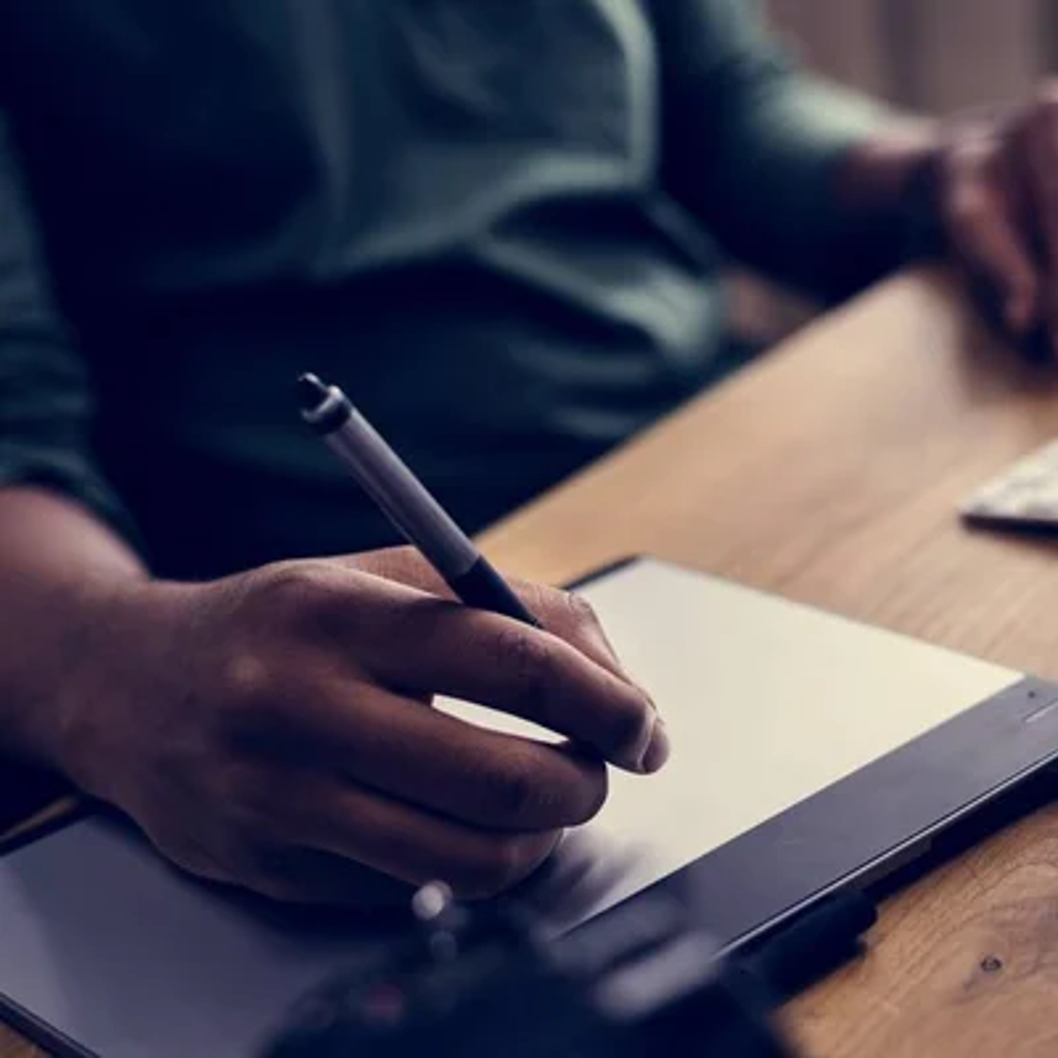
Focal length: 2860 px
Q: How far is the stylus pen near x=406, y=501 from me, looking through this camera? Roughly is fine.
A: Approximately 84 cm.
